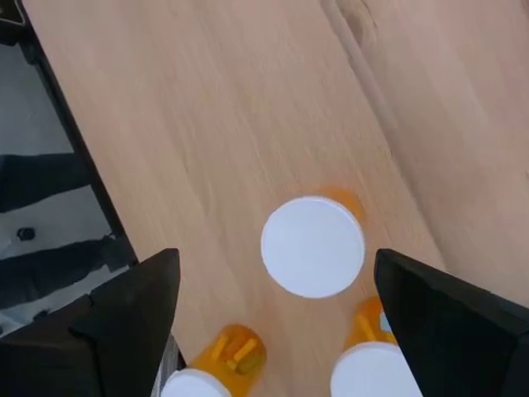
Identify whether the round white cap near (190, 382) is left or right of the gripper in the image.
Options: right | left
left

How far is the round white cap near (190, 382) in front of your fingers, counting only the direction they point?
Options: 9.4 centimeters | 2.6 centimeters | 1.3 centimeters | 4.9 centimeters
4.9 centimeters

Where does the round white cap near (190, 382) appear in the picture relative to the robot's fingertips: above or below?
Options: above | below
below

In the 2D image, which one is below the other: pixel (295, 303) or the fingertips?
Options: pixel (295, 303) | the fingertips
pixel (295, 303)

